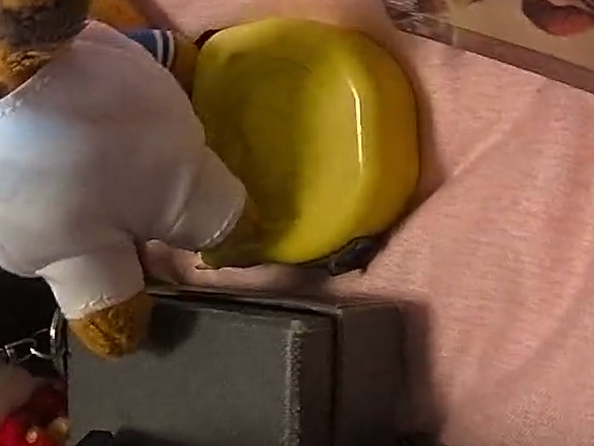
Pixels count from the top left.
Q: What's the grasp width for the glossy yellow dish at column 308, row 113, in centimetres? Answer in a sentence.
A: Width-wise, the glossy yellow dish at column 308, row 113 comes in at 3.7 centimetres.
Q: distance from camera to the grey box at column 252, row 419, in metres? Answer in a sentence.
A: Looking through the camera, the grey box at column 252, row 419 is about 0.121 metres away.
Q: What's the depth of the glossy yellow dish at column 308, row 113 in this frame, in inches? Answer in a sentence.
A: Along the camera's viewing axis, the glossy yellow dish at column 308, row 113 is 5.2 inches out.
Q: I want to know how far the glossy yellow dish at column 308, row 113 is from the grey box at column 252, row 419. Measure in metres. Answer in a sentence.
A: Taking depth into account, the glossy yellow dish at column 308, row 113 and the grey box at column 252, row 419 are 0.054 metres apart.
